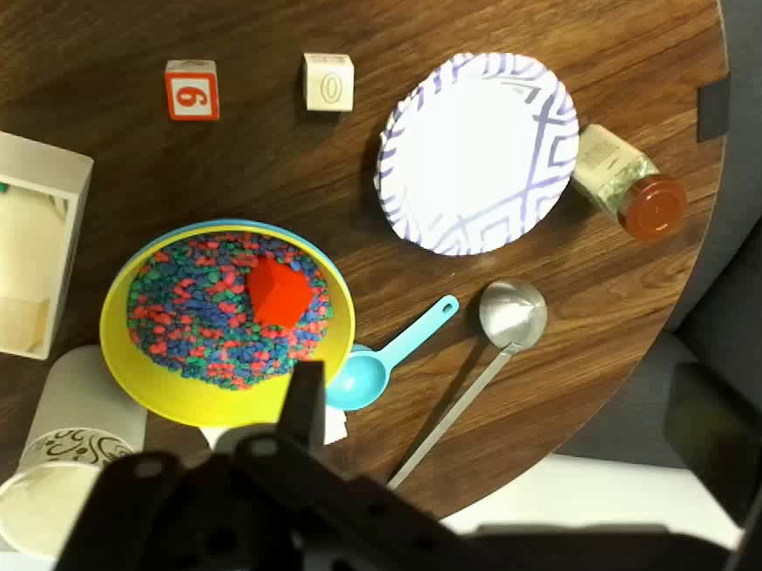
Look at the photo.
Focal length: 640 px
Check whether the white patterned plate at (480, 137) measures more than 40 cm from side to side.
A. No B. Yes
A.
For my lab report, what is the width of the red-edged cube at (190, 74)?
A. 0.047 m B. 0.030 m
B.
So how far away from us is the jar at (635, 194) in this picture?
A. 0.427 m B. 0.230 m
A.
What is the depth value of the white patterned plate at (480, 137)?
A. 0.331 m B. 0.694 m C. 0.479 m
C.
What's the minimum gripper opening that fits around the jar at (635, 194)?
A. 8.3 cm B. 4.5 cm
B.
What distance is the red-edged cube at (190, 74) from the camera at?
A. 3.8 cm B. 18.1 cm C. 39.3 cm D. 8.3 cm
C.
